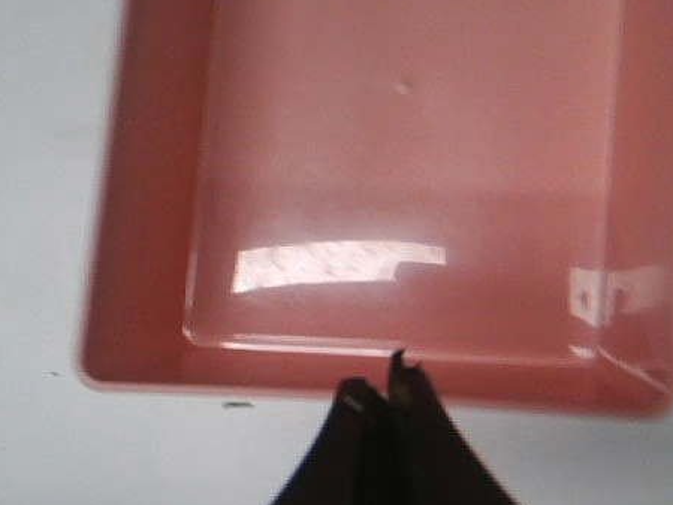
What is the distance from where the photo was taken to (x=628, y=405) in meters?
0.288

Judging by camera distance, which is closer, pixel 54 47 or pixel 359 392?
pixel 359 392

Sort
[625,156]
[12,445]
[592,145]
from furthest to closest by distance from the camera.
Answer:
[12,445] → [592,145] → [625,156]

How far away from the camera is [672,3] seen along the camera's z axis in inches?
12.12

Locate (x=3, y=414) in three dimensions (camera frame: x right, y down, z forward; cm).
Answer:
(-17.9, 8.7, 41.3)

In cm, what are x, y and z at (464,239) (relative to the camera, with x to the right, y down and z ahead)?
(6.7, -0.7, 38.4)

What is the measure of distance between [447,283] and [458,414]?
0.223 ft

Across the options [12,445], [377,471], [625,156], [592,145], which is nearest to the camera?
[377,471]

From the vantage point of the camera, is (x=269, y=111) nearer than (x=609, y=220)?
No

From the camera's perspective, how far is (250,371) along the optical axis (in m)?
0.337

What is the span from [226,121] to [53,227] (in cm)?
11.2

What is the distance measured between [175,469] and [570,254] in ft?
0.775

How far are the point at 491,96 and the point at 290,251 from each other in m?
0.136

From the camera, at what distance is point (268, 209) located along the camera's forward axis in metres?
0.397

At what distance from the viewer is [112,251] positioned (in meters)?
0.314

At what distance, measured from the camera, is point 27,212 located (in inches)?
16.38

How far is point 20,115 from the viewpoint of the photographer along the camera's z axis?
419 mm

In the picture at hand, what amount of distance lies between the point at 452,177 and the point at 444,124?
0.094 feet

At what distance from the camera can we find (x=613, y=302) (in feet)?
1.159

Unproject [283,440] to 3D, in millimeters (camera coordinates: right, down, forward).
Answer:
(-28, 98, 391)

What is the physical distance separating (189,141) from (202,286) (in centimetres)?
7.7

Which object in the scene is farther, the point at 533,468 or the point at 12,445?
the point at 12,445

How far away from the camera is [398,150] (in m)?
0.392
